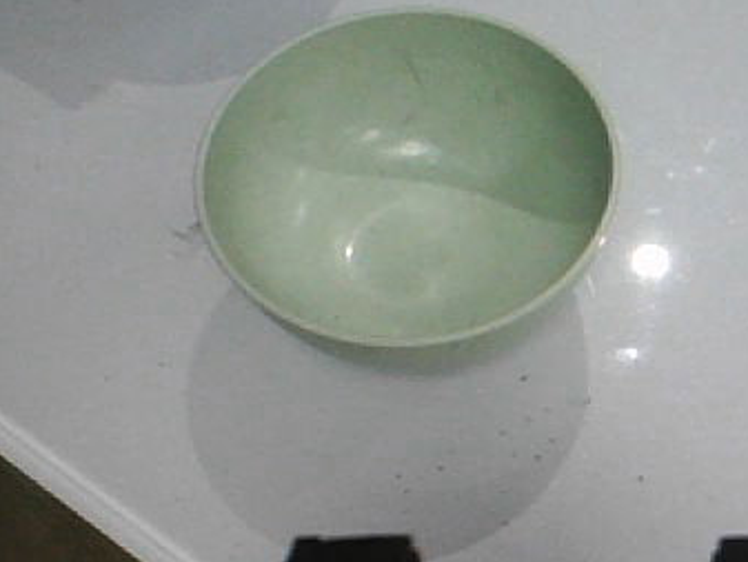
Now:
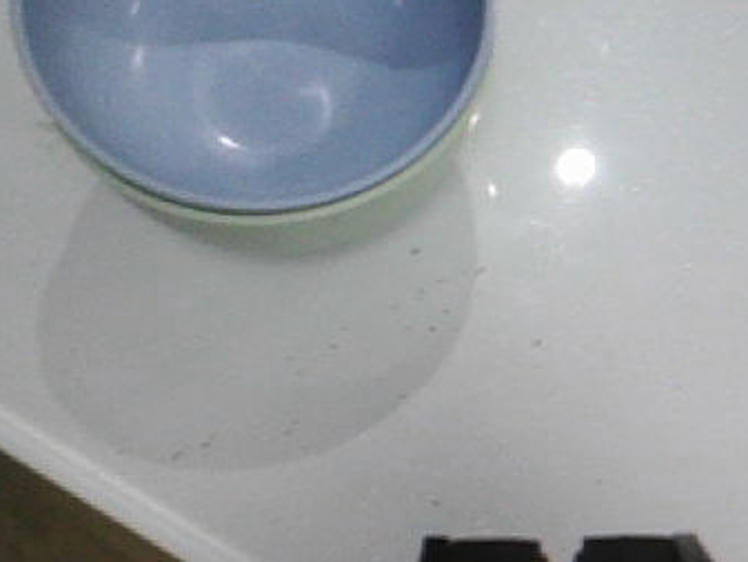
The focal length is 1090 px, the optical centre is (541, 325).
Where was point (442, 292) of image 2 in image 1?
[549, 421]
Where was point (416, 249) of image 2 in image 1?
[526, 377]
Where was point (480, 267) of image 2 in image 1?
[586, 399]
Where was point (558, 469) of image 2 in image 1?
out of view
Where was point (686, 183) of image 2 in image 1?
out of view
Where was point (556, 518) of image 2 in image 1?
out of view
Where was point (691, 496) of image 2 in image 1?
out of view
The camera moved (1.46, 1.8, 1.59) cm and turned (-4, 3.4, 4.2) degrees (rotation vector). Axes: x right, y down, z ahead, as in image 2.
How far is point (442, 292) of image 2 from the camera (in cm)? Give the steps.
Match in image 1: (549, 421)
Lens distortion: small
Corrected for the turn = (549, 421) rotated by (4, -3.4, -4.2) degrees = (489, 346)
Parallax in y = 346 - 292 = 54 px
Pixels from centre = 346 - 325 = 21 px
Depth = (focal length × move down - pixels from centre × move ahead) / parallax = (1090 × 1.8 - 21 × 1.59) / 54 = (1962 - 33.39) / 54 = 1928.61 / 54 = 35.7 cm
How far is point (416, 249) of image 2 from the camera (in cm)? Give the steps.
Match in image 1: (526, 377)
Lens distortion: small
Corrected for the turn = (526, 377) rotated by (4, -3.4, -4.2) degrees = (462, 304)
Parallax in y = 304 - 249 = 55 px
Pixels from centre = 304 - 325 = -21 px
Depth = (focal length × move down - pixels from centre × move ahead) / parallax = (1090 × 1.8 - (-21) × 1.59) / 55 = (1962 - (-33.39)) / 55 = 1995.39 / 55 = 36.3 cm
